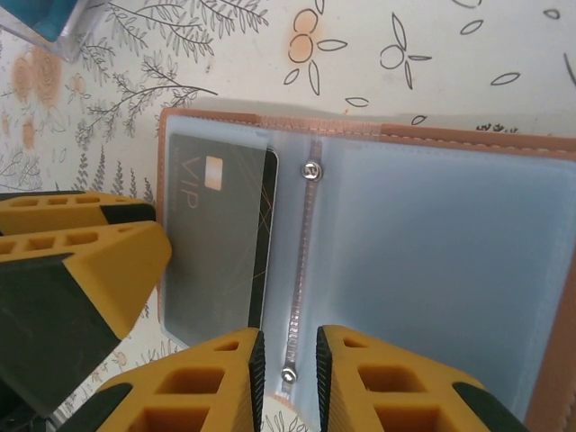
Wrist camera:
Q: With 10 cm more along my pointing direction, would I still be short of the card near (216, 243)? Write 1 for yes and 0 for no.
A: 0
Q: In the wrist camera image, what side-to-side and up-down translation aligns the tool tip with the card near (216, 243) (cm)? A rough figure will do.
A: 3 cm to the left, 0 cm up
